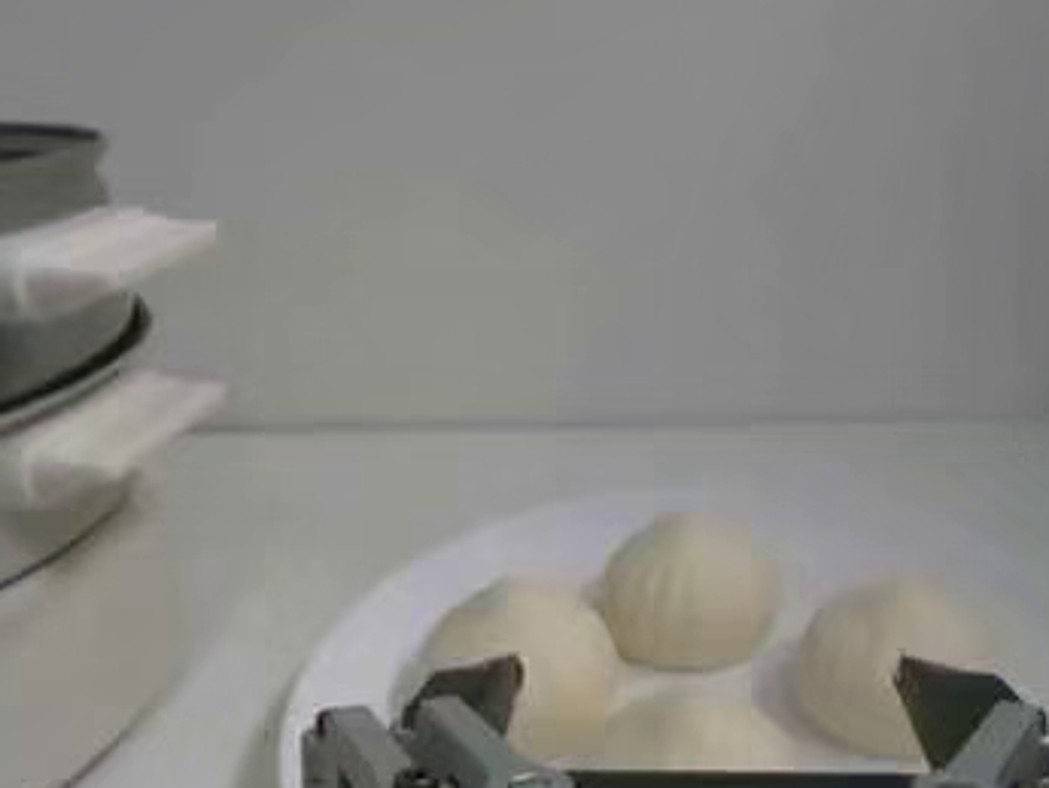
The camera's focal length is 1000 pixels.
What's the actual width across the bun at 685,591?
1. 8 cm 2. 11 cm
1.
Compare the depth of the bun at 685,591 and the side handle at 83,257. Which is farther?
1. the side handle 2. the bun
2.
